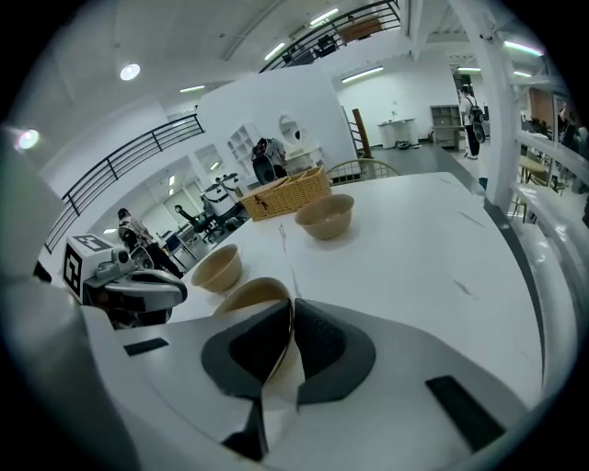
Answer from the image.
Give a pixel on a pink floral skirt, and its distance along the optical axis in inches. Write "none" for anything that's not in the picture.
none
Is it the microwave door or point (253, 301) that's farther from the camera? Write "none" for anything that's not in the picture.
none
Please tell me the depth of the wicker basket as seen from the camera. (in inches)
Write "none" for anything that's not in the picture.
16.7 in
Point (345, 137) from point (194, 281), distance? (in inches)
105.4 in
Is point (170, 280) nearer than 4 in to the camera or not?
Nope
